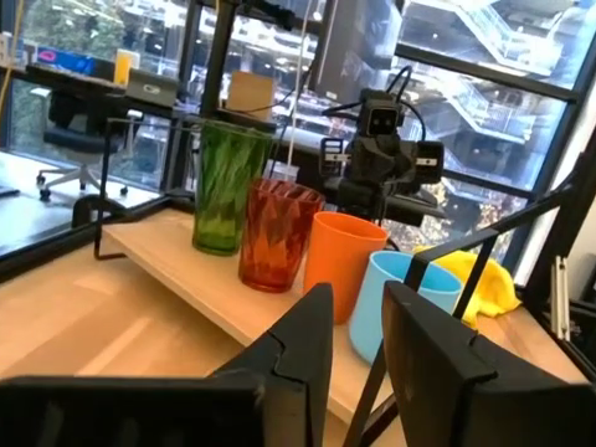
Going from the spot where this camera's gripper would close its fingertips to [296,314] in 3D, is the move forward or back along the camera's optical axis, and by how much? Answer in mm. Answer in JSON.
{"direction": "back", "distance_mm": 28}

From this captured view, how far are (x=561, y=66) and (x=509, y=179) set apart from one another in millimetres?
942

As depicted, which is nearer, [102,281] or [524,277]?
[102,281]

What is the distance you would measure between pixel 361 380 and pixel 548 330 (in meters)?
0.489

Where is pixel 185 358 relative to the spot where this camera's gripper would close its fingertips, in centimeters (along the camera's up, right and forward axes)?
(-10.9, -12.2, 27.8)

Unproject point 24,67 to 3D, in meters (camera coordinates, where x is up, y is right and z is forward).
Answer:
(0.751, -1.316, 1.984)

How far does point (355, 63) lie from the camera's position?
3.882 feet

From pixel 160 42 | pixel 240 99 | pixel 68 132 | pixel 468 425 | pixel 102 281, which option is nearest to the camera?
pixel 468 425

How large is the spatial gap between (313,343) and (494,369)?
0.029 m

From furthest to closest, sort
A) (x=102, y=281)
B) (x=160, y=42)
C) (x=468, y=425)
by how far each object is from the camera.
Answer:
(x=160, y=42)
(x=102, y=281)
(x=468, y=425)

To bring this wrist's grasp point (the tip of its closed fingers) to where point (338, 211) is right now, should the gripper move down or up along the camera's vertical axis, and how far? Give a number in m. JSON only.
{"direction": "up", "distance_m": 0.042}

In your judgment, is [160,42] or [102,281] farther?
[160,42]

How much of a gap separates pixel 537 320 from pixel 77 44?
3.782 metres

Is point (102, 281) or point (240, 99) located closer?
point (102, 281)

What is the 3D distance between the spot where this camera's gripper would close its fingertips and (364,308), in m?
0.274

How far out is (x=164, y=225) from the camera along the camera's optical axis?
22.89 inches

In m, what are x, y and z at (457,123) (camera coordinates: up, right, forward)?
(0.825, 1.320, 3.263)

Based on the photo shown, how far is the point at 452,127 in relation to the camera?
3.277 m

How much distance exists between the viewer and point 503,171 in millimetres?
3306

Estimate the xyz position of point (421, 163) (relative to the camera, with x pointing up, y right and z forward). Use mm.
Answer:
(94, 193, 618)

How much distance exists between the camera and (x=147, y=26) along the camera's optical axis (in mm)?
3216

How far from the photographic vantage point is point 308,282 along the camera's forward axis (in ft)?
1.420

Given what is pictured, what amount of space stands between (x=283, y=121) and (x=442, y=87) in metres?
2.400

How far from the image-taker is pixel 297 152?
1.133 m

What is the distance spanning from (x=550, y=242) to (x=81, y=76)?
225.2 cm

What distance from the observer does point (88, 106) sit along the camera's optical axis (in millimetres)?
2918

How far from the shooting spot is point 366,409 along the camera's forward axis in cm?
28.9
